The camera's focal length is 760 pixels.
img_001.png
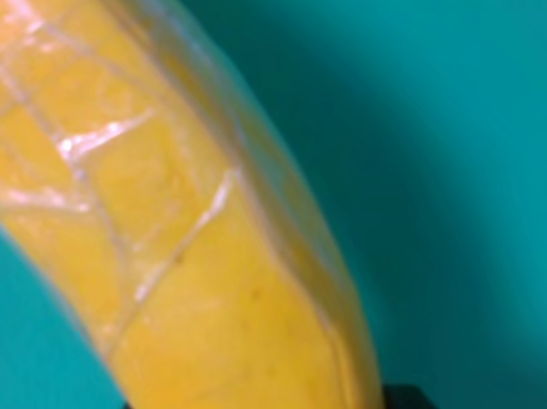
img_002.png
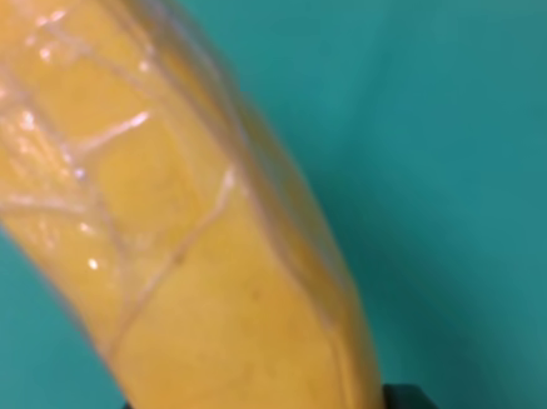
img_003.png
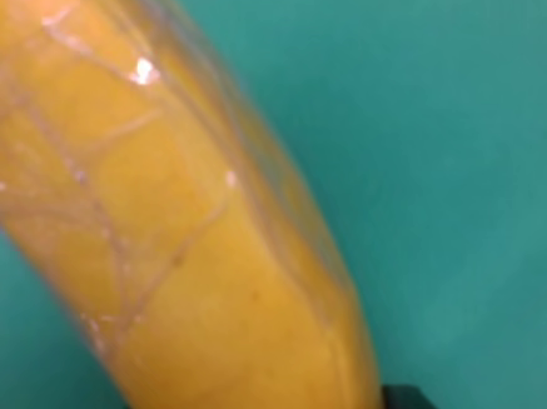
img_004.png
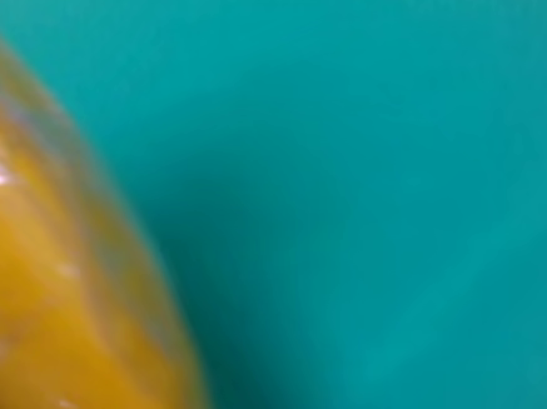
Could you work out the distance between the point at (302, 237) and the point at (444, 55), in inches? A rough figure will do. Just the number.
3

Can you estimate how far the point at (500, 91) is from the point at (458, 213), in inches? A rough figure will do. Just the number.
2

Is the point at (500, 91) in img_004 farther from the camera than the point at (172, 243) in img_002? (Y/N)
Y.

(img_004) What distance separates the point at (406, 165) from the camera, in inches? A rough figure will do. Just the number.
12

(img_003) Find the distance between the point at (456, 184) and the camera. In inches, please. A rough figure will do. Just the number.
12

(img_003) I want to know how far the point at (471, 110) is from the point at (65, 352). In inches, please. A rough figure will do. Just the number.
7

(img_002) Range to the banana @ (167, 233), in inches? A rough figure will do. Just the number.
3

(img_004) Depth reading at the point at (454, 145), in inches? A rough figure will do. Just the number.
12

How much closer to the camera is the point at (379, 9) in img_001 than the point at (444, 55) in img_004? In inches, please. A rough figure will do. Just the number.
5

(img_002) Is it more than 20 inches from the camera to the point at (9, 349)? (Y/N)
N.

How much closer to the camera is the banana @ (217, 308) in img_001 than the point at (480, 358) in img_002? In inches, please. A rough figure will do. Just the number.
8

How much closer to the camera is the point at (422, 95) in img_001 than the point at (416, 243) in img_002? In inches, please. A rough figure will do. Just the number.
5

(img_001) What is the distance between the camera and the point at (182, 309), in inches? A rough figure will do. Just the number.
4

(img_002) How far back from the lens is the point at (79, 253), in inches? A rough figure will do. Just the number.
3

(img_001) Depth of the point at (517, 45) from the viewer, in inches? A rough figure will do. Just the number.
7

